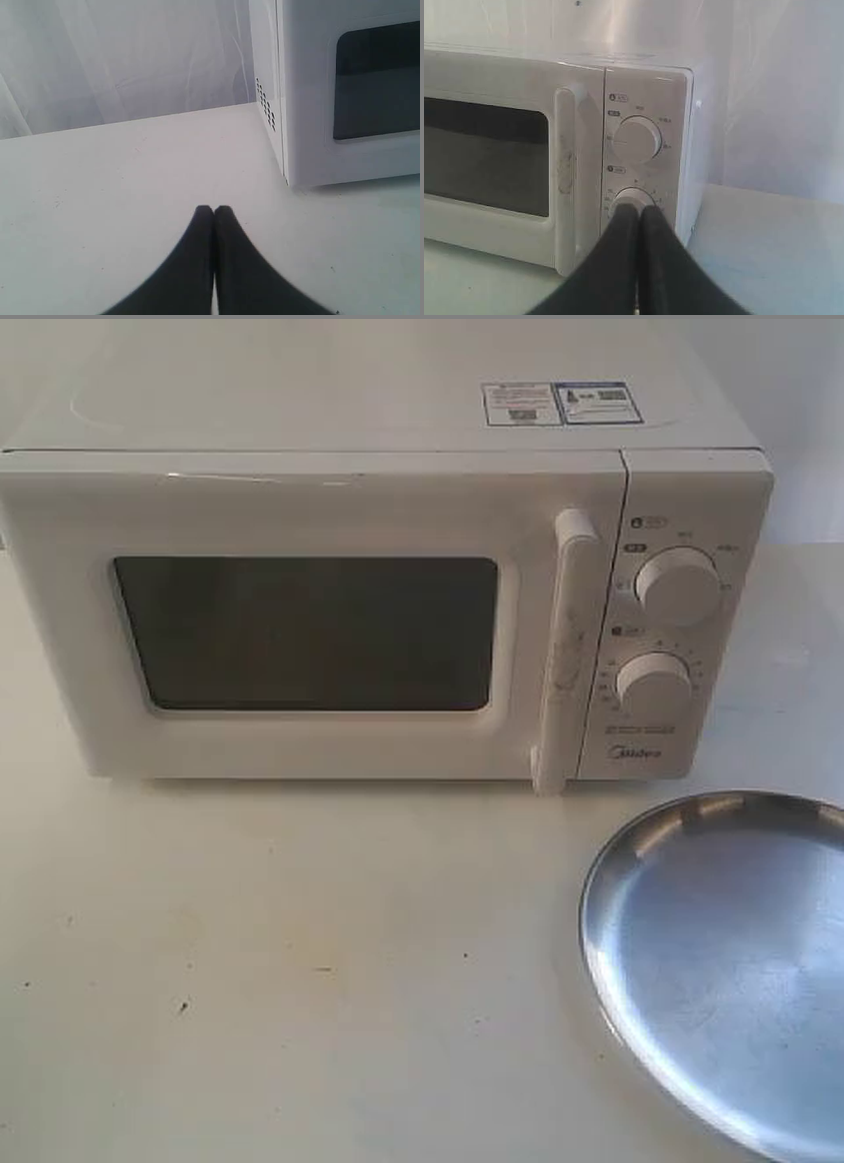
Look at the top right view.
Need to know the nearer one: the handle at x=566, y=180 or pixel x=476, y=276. the handle at x=566, y=180
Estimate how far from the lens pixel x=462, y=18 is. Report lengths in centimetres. around 92.0 cm
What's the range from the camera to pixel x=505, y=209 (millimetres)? around 489 mm
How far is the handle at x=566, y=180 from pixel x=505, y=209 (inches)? around 5.7 in
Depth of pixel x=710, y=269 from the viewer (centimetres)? around 50.9 cm
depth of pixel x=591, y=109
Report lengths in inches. around 15.3 in
